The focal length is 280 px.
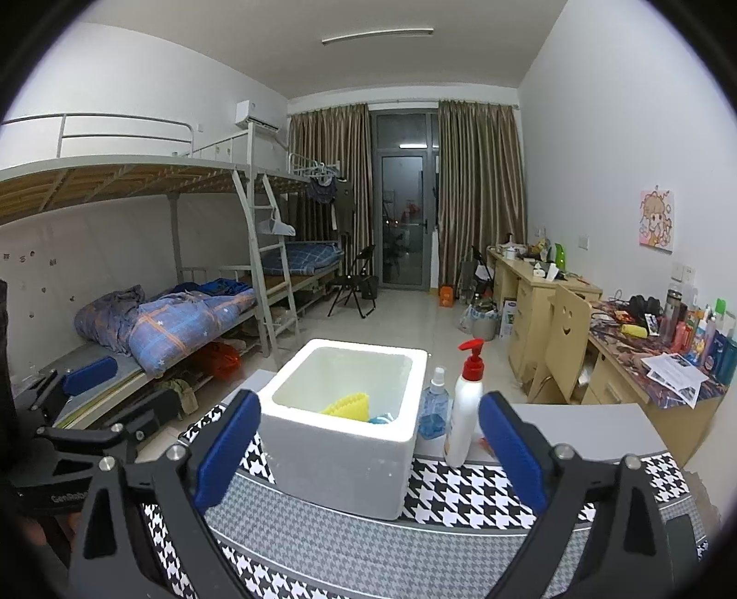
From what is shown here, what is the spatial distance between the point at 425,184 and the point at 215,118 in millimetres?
2823

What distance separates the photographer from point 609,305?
1.055 m

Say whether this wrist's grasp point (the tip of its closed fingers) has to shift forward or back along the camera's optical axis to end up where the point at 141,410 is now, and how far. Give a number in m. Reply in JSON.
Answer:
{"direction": "back", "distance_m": 0.024}

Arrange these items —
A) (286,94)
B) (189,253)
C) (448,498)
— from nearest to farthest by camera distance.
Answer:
(448,498), (189,253), (286,94)

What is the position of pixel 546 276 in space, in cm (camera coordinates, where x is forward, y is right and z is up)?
(165.5, 122.0, 25.7)

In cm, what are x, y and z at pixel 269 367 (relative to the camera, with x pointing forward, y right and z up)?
(202.5, -75.7, -40.8)

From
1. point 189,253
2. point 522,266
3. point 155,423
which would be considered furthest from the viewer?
point 189,253

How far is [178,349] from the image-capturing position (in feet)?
3.600

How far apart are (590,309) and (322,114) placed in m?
4.130

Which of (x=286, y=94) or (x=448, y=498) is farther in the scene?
(x=286, y=94)

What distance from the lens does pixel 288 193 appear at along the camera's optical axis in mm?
3658

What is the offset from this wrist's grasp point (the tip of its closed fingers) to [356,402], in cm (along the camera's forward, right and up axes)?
(16.7, -1.4, -5.9)

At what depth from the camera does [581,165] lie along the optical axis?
152.0cm

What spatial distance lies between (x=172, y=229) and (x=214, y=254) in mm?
657

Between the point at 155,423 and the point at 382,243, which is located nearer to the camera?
the point at 155,423

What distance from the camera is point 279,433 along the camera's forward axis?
0.263 meters

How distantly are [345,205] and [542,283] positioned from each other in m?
2.650

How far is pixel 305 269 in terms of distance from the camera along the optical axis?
10.107 ft

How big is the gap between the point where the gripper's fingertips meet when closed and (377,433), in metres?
0.128

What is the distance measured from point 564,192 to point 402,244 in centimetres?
235.1

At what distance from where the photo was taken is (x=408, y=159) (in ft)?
11.430

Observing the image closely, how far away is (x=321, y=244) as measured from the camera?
3649mm

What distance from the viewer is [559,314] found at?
1060 mm

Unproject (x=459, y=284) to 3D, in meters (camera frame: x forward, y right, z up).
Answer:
(3.419, 1.143, 0.366)

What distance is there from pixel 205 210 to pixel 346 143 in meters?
2.130

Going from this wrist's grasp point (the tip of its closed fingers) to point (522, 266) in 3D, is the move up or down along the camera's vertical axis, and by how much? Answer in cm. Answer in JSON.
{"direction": "up", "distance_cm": 42.6}
